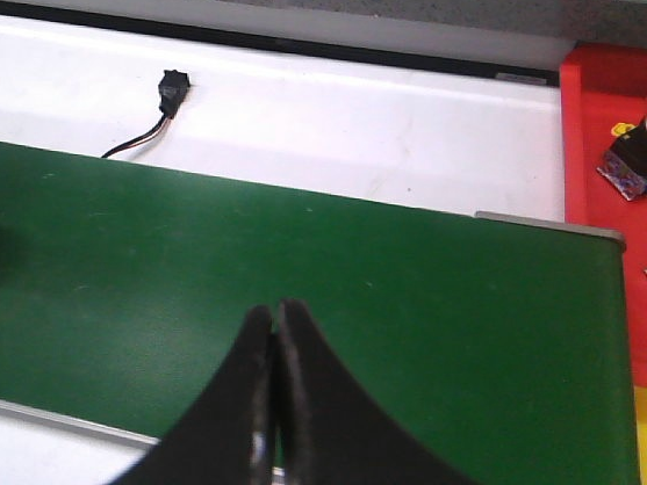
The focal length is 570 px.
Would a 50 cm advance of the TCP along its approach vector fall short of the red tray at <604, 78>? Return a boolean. false
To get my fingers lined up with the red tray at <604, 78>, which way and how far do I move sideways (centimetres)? right by 24.2 cm
